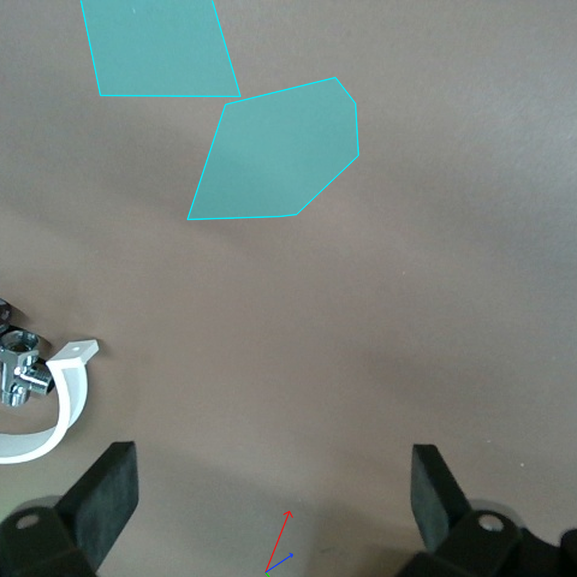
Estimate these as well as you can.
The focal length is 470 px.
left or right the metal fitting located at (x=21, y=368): left
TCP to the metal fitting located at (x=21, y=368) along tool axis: 15.8 cm
